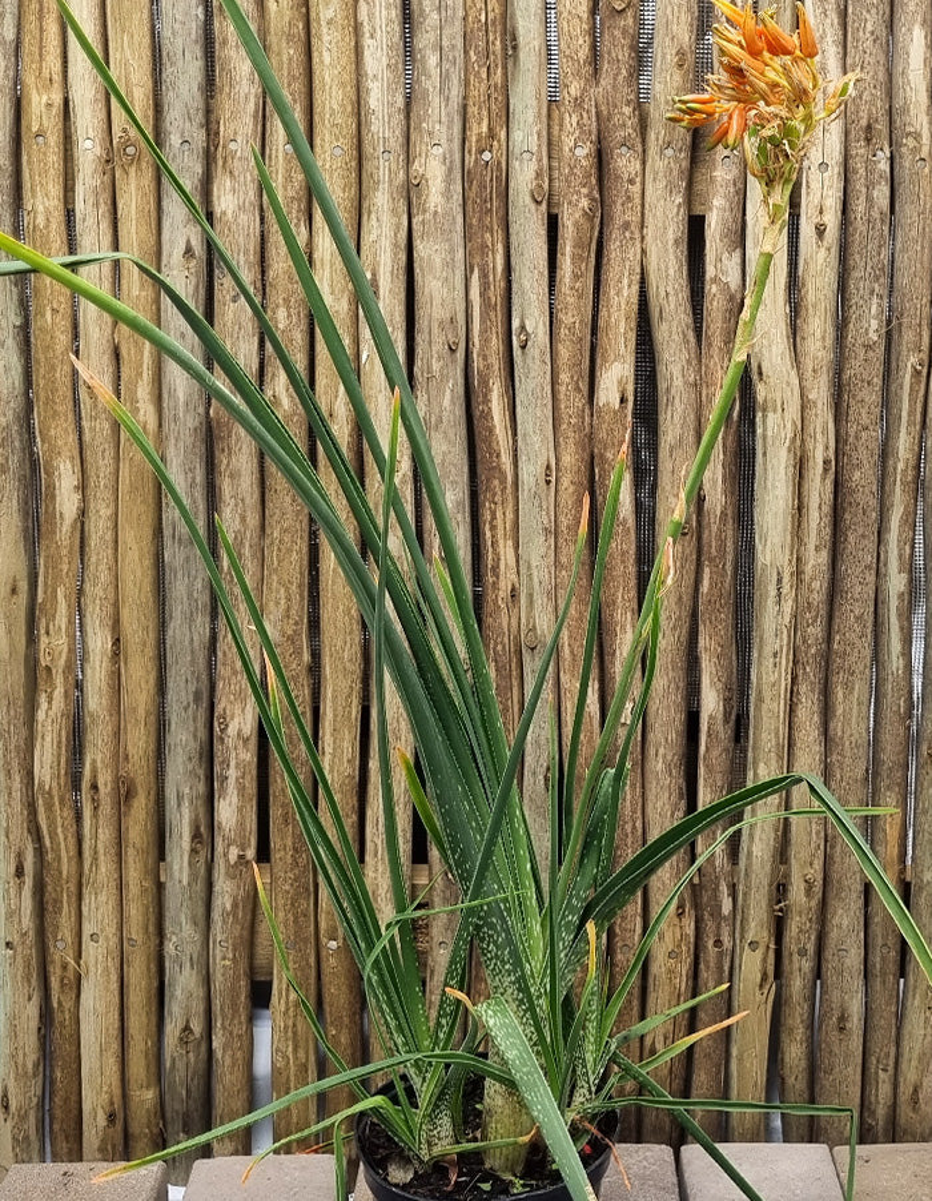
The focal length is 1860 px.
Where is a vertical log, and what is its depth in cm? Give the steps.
Pixel: (770, 666)
Opposite edges: (750, 1139), (756, 193)
Size in the image = sqrt((756 - 750)^2 + (1139 - 193)^2) = 946 px
Actual size ≈ 99.9 cm
Depth = focal length * actual size / size in the image = 1860 * 99.9 / 946 = 196.4 cm
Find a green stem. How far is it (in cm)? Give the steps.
Pixel: (686, 499)
Opposite edges: (563, 883), (782, 217)
Size in the image = sqrt((782 - 563)^2 + (883 - 217)^2) = 701 px
Actual size ≈ 51.1 cm
Depth = focal length * actual size / size in the image = 1860 * 51.1 / 701 = 135.6 cm
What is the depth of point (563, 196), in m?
1.928
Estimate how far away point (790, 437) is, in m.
1.946
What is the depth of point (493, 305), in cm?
193.8
